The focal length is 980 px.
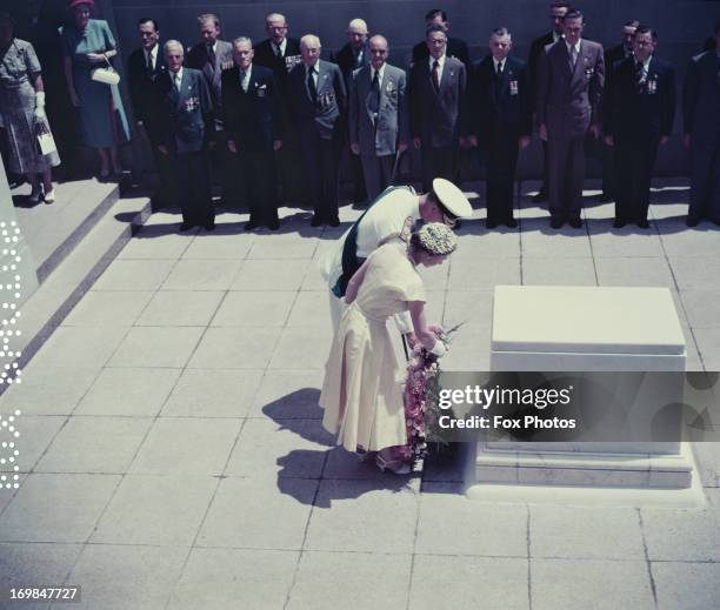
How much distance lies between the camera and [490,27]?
34.6 feet

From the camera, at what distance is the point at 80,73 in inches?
416

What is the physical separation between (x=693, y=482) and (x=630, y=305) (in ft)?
3.74

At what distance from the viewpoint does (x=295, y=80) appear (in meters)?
9.72

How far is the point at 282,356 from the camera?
7.73 meters

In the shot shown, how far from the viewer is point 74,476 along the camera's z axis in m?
6.51

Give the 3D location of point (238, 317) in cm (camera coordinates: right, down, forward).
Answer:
(-105, 11, 841)

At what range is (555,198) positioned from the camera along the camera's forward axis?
382 inches

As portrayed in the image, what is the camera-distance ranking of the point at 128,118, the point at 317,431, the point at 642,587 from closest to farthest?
the point at 642,587
the point at 317,431
the point at 128,118

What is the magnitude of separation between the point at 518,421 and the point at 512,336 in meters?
0.57

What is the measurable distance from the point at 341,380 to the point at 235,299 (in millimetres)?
3022

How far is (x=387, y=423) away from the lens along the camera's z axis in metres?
5.97

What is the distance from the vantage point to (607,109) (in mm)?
9492

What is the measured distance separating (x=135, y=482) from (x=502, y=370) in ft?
8.28

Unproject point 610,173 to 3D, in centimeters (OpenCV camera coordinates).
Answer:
(266, -140, 1036)

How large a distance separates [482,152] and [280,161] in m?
2.36

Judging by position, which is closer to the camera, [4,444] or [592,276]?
[4,444]

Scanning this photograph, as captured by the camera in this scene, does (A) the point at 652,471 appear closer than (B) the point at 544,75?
Yes

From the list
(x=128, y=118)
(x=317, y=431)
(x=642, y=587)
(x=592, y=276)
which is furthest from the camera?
(x=128, y=118)

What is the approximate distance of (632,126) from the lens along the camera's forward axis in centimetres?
930

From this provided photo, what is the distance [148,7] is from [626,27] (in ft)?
16.7

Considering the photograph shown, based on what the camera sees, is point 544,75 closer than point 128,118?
Yes

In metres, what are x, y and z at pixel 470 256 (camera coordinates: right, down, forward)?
(1.05, -0.46, 9.29)
